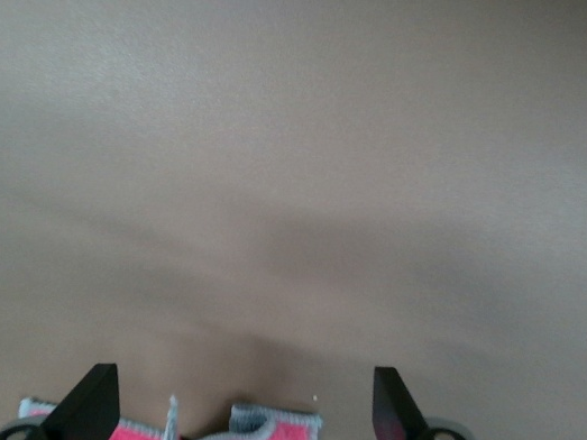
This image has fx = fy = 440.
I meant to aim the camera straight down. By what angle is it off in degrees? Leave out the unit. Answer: 8
